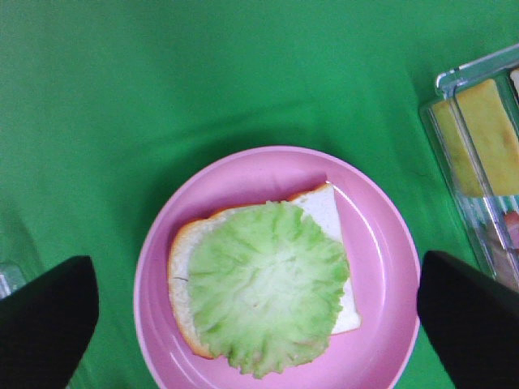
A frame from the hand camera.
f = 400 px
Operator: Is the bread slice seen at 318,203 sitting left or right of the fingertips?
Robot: From what I can see, right.
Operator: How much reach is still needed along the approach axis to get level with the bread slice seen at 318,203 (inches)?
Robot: 6.8 inches or so.
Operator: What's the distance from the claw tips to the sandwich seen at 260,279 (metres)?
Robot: 0.169 metres, roughly.
